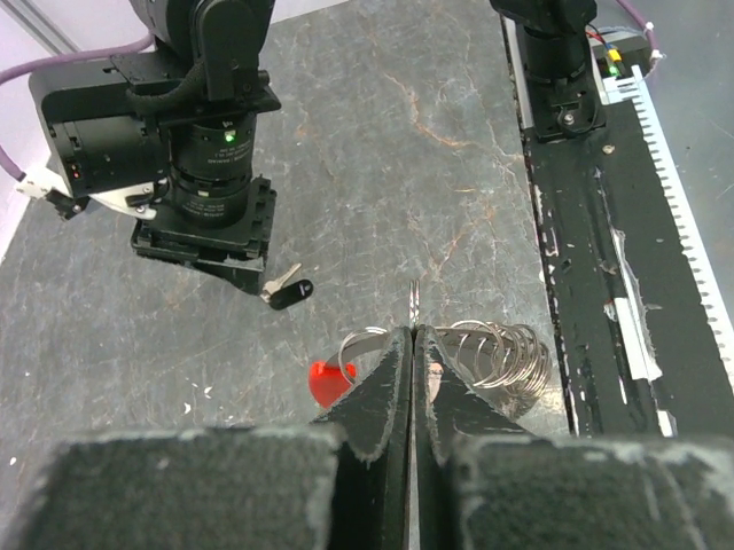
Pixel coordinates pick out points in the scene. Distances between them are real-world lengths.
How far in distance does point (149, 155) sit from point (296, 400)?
0.242 m

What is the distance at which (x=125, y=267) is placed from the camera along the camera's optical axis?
24.70 inches

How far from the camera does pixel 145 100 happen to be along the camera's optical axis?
0.294 meters

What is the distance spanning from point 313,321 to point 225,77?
0.254 m

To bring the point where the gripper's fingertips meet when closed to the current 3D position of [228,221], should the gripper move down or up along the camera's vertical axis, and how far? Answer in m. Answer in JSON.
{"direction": "up", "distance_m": 0.061}

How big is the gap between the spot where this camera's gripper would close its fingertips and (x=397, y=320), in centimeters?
31.0

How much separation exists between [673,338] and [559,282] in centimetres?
10.0

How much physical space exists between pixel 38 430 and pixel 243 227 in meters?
0.344

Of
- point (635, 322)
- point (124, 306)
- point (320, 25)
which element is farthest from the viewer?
point (320, 25)

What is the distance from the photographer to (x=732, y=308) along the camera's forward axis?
351 millimetres

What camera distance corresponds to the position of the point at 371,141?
58.3 centimetres

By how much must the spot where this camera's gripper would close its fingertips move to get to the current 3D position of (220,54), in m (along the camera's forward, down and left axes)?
(0.135, -0.141, 0.095)

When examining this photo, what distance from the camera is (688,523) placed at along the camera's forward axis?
0.028 m

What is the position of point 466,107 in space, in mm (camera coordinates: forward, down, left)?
(556, -192, -114)

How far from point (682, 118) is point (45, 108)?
0.504 m

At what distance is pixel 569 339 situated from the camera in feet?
1.278

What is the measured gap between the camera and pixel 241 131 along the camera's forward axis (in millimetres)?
334

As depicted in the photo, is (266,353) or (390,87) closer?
(266,353)

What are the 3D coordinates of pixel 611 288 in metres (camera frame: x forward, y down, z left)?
(0.396, 0.011, -0.206)

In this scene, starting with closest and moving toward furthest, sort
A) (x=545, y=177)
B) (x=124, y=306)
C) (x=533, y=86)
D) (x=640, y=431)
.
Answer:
1. (x=640, y=431)
2. (x=545, y=177)
3. (x=533, y=86)
4. (x=124, y=306)

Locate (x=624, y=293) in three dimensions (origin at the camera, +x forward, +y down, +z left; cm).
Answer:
(39.0, 1.6, -21.4)

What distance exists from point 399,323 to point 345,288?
0.072 metres

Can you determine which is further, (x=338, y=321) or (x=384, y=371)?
(x=338, y=321)

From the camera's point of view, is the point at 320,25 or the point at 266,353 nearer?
the point at 266,353

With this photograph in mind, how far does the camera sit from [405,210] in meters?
0.515

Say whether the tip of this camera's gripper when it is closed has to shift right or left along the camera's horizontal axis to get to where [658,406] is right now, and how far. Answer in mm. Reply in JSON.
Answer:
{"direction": "right", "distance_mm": 199}

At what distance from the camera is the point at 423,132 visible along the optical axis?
0.560 metres
